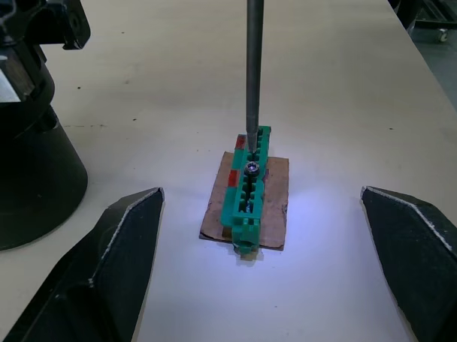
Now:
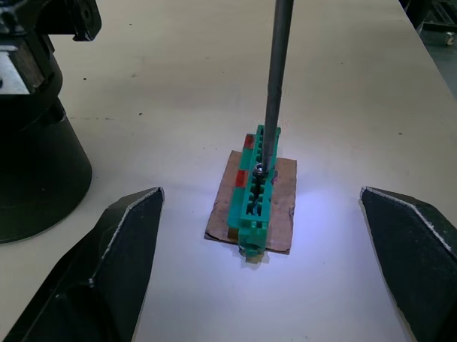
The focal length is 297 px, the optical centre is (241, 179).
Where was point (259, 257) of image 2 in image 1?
[254, 254]
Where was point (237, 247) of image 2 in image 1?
[232, 245]
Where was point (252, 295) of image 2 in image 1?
[247, 293]
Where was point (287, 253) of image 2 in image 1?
[281, 249]
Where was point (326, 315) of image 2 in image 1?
[321, 309]
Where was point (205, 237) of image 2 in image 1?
[200, 237]
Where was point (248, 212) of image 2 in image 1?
[240, 210]
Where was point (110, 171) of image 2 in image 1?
[106, 176]
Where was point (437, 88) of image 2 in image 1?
[427, 84]
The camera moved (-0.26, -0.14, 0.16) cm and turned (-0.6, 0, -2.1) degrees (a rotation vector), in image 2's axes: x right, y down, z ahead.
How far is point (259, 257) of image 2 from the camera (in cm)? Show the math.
Match in image 1: (254, 254)
Lens distortion: small
Corrected for the turn = (254, 254) rotated by (0.6, 0, 2.1) degrees = (251, 251)
Disparity in x = 251 - 259 = -8 px, too small to triangulate
Depth by eye: about 9.8 cm
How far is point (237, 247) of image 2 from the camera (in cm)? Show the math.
Match in image 1: (232, 245)
Lens distortion: small
Corrected for the turn = (232, 245) rotated by (0.6, 0, 2.1) degrees = (230, 241)
Disparity in x = 230 - 237 = -7 px, too small to triangulate
Depth by eye: about 9.9 cm
